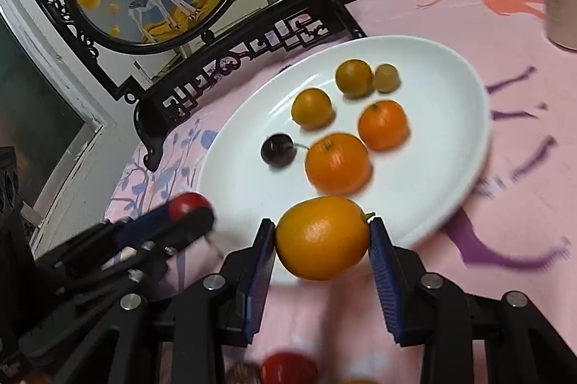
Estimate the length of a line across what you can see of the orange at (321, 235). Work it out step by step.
Real size ≈ 3.4 cm
Endpoints: (315, 198), (329, 280)
Size in the image = √((329 - 315)² + (280 - 198)²) = 83 px
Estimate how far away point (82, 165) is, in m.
0.92
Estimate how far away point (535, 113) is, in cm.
17.6
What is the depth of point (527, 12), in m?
0.25
